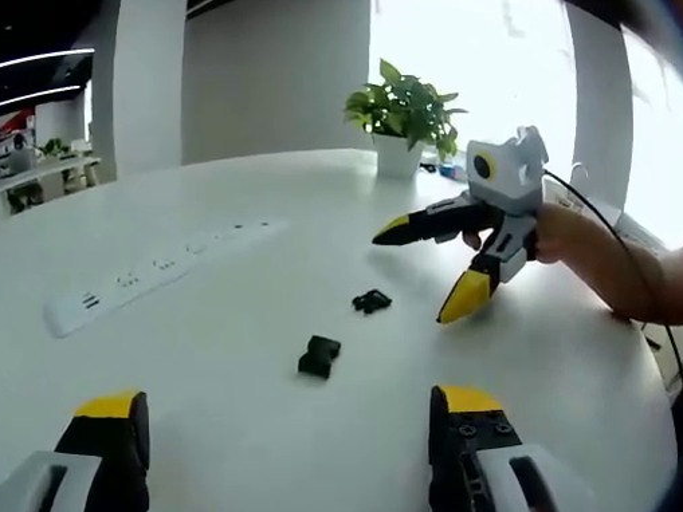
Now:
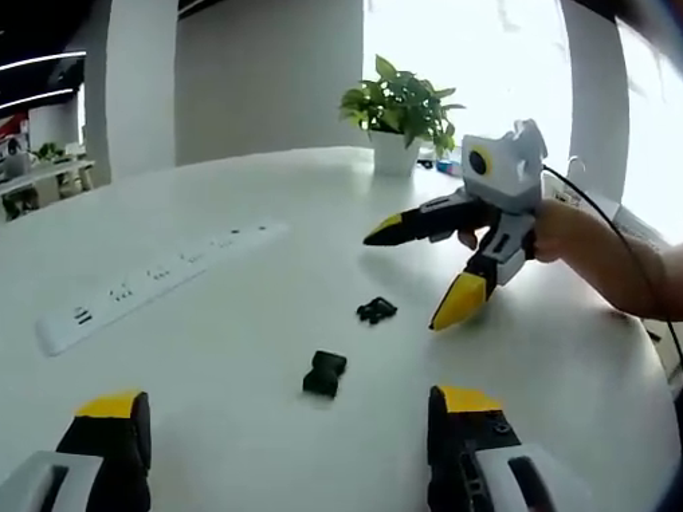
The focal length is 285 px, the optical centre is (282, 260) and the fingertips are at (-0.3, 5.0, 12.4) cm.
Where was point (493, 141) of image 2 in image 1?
[496, 146]
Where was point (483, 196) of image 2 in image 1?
[487, 199]
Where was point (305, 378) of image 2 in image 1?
[300, 360]
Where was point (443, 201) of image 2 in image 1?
[448, 204]
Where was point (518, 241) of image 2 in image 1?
[520, 241]
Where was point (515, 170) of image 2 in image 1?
[517, 175]
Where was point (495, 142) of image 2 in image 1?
[499, 148]
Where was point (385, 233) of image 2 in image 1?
[393, 233]
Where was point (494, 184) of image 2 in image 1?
[498, 187]
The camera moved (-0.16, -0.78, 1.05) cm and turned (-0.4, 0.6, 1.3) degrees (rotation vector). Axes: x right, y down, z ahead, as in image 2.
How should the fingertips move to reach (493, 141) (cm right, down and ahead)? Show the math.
Match in image 1: (496, 146)
Lens distortion: too large to triangulate
Depth ≈ 17.1 cm
Right of the camera ≈ 17.3 cm
Down from the camera ≈ -9.8 cm
From the fingertips = (right, down, depth) - fingertips = (17.3, -9.8, 17.1) - (-0.3, 5.0, 12.4) = (17.6, -14.8, 4.7) cm
Would closing now pinch that exact spot? no
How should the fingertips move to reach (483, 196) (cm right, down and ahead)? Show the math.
Match in image 1: (487, 199)
Lens distortion: too large to triangulate
Depth ≈ 21.1 cm
Right of the camera ≈ 18.7 cm
Down from the camera ≈ -6.0 cm
From the fingertips = (right, down, depth) - fingertips = (18.7, -6.0, 21.1) - (-0.3, 5.0, 12.4) = (19.0, -11.0, 8.7) cm
Would closing now pinch that exact spot? no
